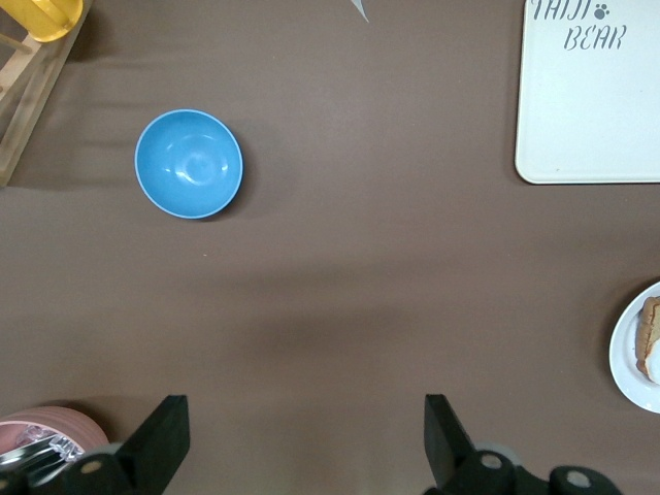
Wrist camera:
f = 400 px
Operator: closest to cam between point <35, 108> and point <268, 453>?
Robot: Point <35, 108> sits closer.
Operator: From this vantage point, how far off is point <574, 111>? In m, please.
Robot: It's 0.549 meters away.
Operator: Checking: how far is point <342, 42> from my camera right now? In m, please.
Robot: Roughly 0.526 meters from the viewpoint.
